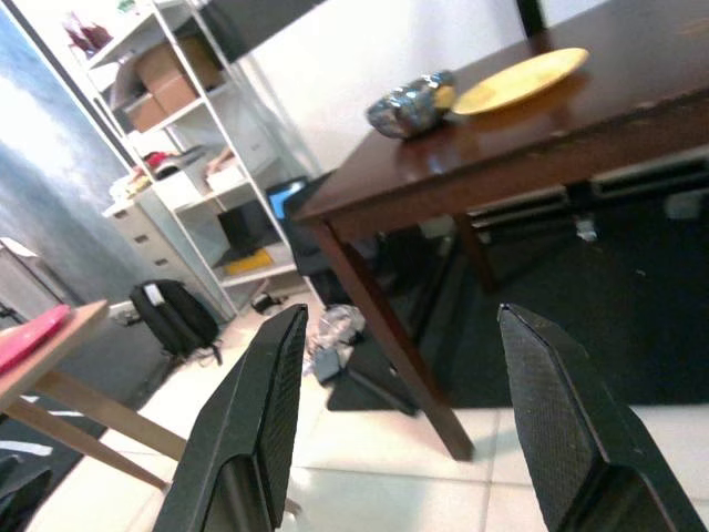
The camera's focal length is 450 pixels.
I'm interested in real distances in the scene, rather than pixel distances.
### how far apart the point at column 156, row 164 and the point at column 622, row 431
2047 millimetres

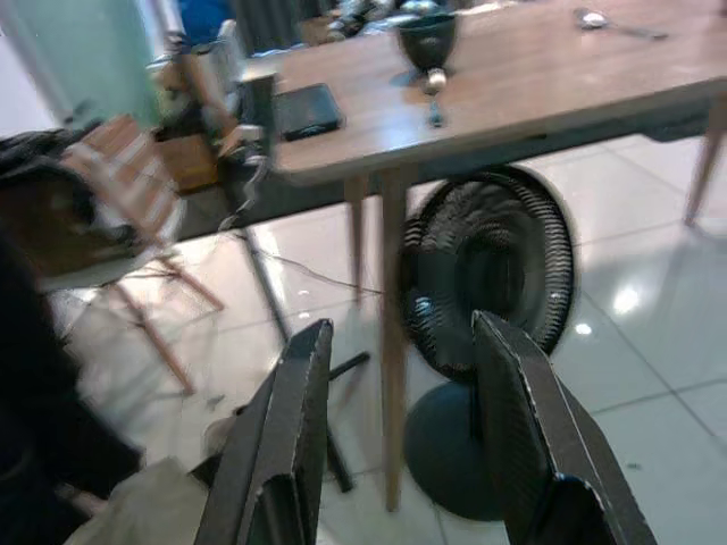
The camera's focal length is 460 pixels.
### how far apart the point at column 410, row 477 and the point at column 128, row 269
741 millimetres

